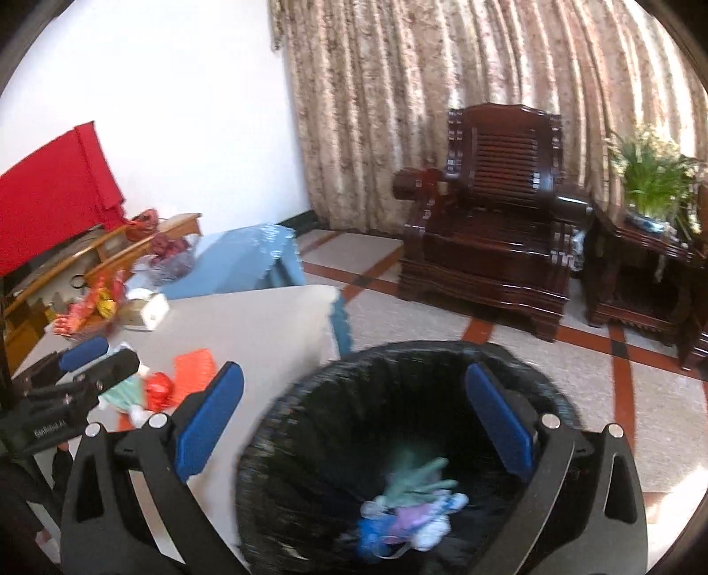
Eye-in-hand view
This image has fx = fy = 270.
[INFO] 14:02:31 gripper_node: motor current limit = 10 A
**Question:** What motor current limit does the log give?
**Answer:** The log gives a motor current limit of 10 A.

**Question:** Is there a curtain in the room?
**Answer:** Yes, a patterned one.

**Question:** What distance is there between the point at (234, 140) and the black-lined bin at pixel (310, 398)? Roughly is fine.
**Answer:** Roughly 2258 mm.

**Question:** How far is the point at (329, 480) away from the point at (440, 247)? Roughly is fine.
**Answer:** Roughly 989 mm.

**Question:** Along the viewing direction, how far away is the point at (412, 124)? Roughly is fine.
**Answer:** Roughly 1580 mm.

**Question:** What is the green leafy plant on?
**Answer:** The plant is on a small dark wooden table.

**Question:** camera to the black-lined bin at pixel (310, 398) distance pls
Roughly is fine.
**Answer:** Roughly 285 mm.

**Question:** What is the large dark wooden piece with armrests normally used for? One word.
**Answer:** Sitting

